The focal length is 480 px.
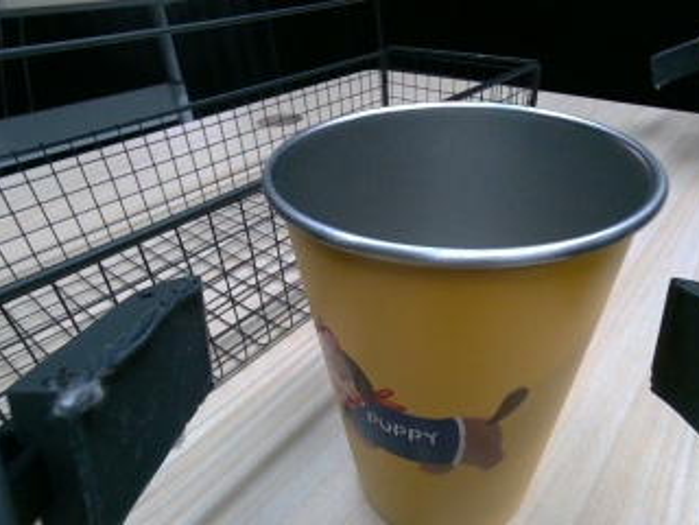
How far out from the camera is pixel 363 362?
100 millimetres

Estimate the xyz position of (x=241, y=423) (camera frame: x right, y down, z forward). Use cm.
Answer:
(-4.2, 6.3, 18.9)

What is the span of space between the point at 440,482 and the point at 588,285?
0.066 metres

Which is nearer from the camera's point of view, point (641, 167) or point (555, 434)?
point (641, 167)

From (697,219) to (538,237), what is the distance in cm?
22.2

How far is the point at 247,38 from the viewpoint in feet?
8.289

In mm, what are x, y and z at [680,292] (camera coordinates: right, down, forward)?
(59, 5, 80)

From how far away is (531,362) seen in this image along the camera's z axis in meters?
0.090

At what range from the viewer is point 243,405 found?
0.644 feet

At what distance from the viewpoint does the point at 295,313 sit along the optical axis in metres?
0.243

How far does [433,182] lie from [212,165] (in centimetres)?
31.9

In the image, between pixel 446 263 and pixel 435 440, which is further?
pixel 435 440

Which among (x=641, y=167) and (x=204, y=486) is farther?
(x=204, y=486)

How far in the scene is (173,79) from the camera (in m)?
1.984

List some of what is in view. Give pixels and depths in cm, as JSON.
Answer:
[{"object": "cup", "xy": [448, 327], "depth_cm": 8.3}]

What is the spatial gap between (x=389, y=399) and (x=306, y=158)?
6.3cm

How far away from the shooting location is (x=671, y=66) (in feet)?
1.205

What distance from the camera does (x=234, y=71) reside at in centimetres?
253.9
